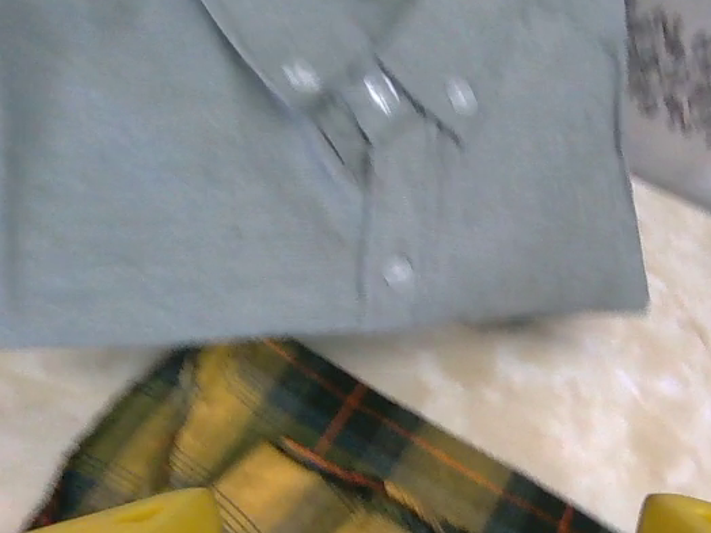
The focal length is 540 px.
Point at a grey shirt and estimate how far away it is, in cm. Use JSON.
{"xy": [231, 163], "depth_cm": 19.1}
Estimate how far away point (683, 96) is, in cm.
37.7
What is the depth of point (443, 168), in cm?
21.4
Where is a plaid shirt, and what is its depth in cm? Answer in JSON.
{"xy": [375, 529], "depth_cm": 26.7}
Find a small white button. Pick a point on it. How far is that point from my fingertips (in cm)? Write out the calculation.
Where the fingertips would meet: pixel (429, 518), depth: about 9.4 cm
Small white button: pixel (381, 88), depth: about 20.4 cm
Forward = object depth - fingertip depth = 20.4 - 9.4 = 11.0 cm
Right of the fingertips: about -1.7 cm
Down from the fingertips: about -12.4 cm
Distance = sqrt(forward^2 + right^2 + down^2) = sqrt(11.0^2 + (-1.7)^2 + (-12.4)^2) = 16.7 cm
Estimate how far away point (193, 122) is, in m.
0.187
